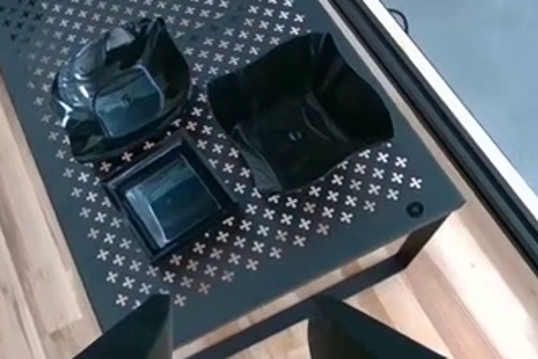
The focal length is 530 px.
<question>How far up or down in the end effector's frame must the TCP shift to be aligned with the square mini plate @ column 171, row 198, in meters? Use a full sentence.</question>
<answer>The gripper's vertical error to the square mini plate @ column 171, row 198, expressed in its own frame, is 0.044m down.</answer>
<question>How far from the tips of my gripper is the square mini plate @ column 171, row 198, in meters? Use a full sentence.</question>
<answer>The straight-line distance between the gripper tips and the square mini plate @ column 171, row 198 is 0.223m.</answer>
